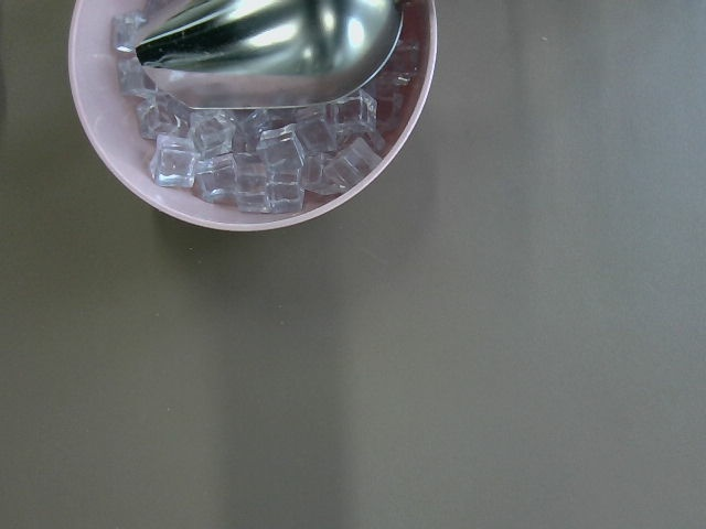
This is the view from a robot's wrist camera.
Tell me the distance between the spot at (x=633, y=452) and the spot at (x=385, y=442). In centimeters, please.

Approx. 16.5 centimeters

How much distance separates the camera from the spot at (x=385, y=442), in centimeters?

Approx. 35.4 centimeters

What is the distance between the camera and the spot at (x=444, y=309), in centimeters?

Approx. 35.3 centimeters

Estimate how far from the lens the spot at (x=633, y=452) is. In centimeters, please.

Approx. 33.9 centimeters

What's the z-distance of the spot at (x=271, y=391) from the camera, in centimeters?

Approx. 36.2 centimeters

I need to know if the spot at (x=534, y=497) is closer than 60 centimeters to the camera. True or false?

True

